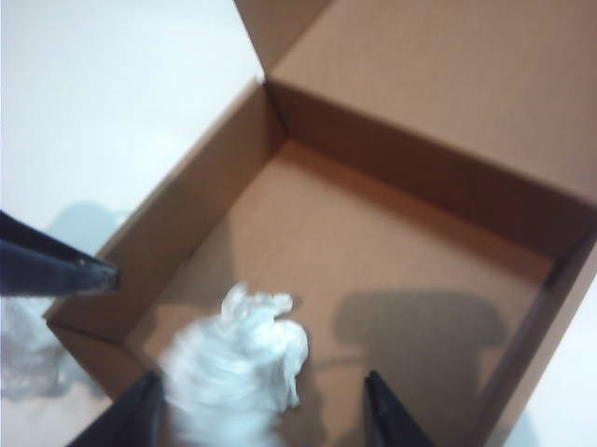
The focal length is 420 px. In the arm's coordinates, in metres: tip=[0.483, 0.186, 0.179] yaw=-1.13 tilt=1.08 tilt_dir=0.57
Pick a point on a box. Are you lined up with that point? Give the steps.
Box: at (403, 182)
Where the gripper would land if it went straight down: (349, 429)
Gap right in the picture ≈ 0.039 m
Gap up in the picture ≈ 0.133 m
Picture right, in the arm's axes = (cos(yaw), sin(yaw)) = (cos(-1.13), sin(-1.13)) = (0.427, -0.904)
Picture up, in the arm's axes = (-sin(yaw), cos(yaw)) = (0.904, 0.427)
Move = gap right × picture right + gap up × picture up = 0.039 × (0.427, -0.904) + 0.133 × (0.904, 0.427) = (0.137, 0.022) m
Target = tip + move = (0.483, 0.186) + (0.137, 0.022) = (0.620, 0.208) m
Distance to move = √(0.137² + 0.022²) = 0.139 m
Lined up (within 0.02 m)? 0.139 ≥ 0.02, so no
